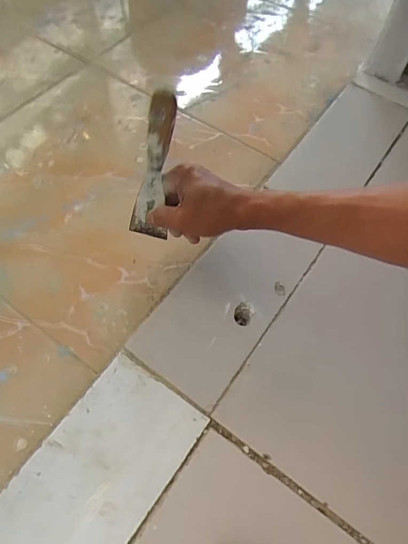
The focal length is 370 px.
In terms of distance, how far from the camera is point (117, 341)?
0.427 meters

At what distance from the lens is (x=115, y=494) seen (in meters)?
0.340

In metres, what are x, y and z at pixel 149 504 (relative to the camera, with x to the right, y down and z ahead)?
(-0.050, 0.213, 0.339)

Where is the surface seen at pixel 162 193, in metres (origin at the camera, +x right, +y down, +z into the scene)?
(-0.047, -0.088, 0.417)

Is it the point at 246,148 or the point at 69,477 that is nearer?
the point at 69,477

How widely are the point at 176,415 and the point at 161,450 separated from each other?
3.5 centimetres

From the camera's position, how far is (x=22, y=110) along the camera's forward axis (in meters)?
0.626

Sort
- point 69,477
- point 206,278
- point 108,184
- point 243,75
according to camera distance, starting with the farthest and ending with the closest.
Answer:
point 243,75, point 108,184, point 206,278, point 69,477

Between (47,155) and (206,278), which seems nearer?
(206,278)

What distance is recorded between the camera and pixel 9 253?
47.3cm

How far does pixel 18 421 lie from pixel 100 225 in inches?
10.02

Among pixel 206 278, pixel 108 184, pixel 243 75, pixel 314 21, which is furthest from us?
pixel 314 21

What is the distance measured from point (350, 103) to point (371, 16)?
28.7 centimetres

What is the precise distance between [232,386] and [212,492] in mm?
100

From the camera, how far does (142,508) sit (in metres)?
0.337

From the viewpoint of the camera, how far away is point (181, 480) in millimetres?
350

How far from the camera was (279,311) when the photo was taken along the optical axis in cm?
43.7

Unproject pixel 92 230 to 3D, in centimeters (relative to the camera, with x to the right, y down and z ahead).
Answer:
(-15.0, -5.6, 49.7)

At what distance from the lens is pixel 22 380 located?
402mm

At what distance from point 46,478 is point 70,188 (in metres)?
0.368

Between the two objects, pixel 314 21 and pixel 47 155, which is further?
pixel 314 21

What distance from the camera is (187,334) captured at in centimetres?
41.9

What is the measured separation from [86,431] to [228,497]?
0.150 meters
